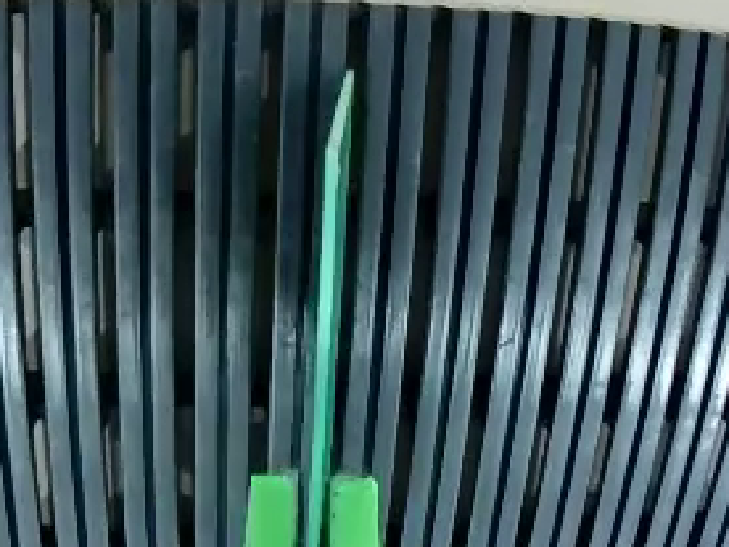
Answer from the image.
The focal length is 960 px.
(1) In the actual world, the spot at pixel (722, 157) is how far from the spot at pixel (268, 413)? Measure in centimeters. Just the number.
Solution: 11.2
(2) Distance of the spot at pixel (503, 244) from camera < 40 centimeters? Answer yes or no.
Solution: Yes
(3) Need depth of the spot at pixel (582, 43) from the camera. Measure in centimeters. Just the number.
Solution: 18.1
